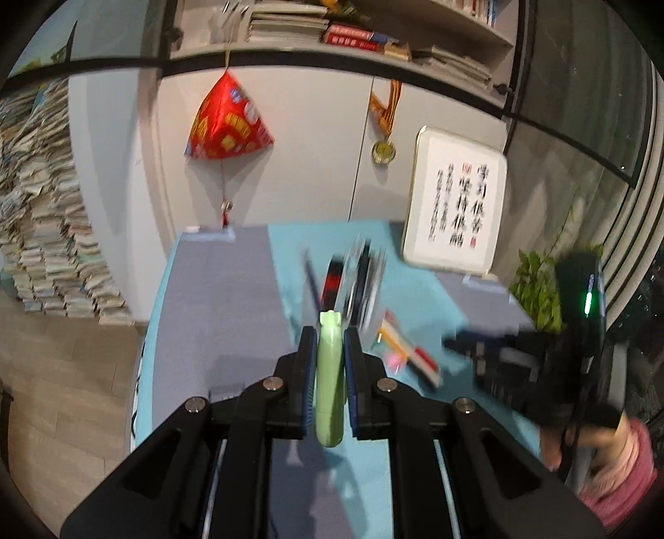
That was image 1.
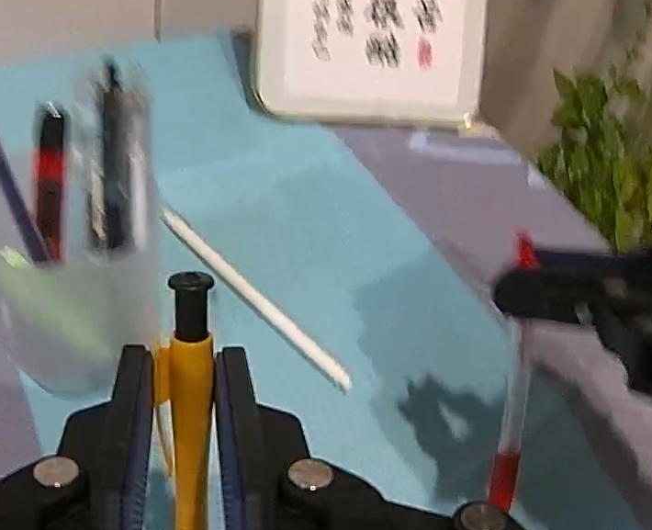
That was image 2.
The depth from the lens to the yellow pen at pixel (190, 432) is 12 centimetres.
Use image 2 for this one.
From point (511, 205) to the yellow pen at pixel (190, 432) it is 34 centimetres.
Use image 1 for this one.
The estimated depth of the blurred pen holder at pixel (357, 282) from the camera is 23 centimetres.
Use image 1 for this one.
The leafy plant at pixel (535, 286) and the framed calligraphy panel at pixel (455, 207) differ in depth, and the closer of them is the framed calligraphy panel.
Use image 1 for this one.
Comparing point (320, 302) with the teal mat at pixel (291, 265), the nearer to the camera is point (320, 302).
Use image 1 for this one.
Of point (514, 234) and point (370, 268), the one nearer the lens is point (370, 268).
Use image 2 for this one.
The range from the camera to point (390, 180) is 40 centimetres.
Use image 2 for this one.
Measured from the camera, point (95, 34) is 62 centimetres away.
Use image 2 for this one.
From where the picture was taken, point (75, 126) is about 20 centimetres away.
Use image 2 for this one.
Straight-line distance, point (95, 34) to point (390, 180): 46 centimetres.
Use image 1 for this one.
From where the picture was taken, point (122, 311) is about 75 centimetres away.
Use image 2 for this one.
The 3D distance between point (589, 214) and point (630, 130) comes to 12 centimetres.
